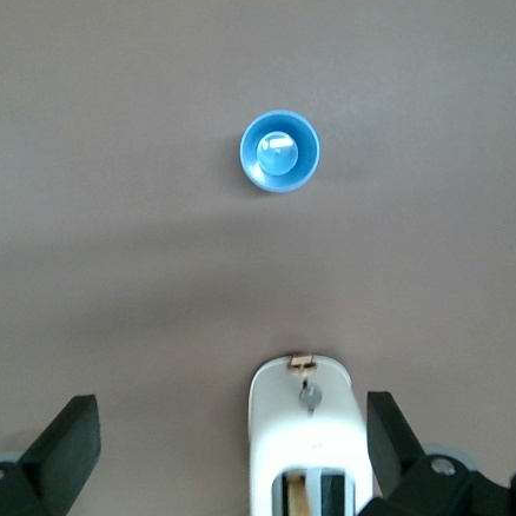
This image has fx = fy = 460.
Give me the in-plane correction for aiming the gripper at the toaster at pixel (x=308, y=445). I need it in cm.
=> right by 5.8, down by 18.4
